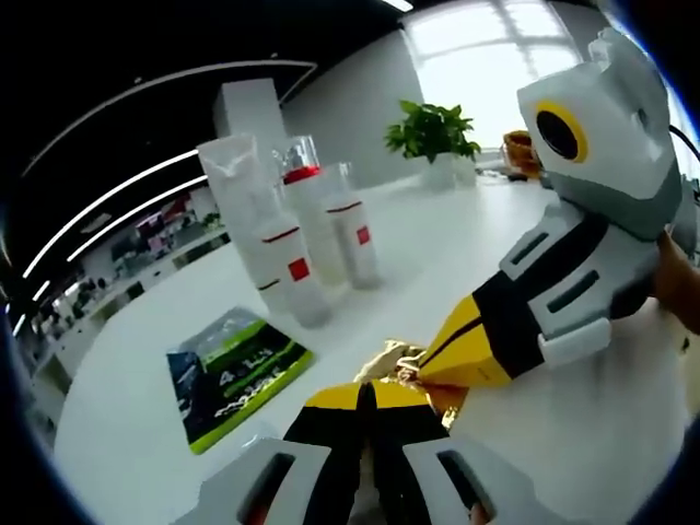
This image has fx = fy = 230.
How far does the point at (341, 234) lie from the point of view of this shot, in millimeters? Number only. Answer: 214
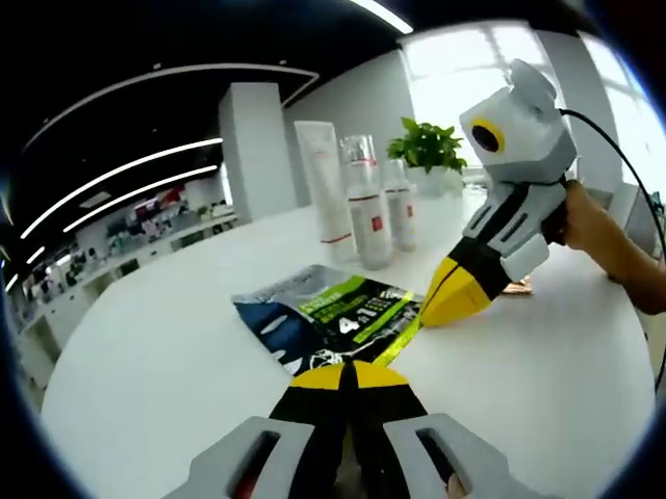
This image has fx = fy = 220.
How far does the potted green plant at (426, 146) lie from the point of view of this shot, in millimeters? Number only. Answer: 798
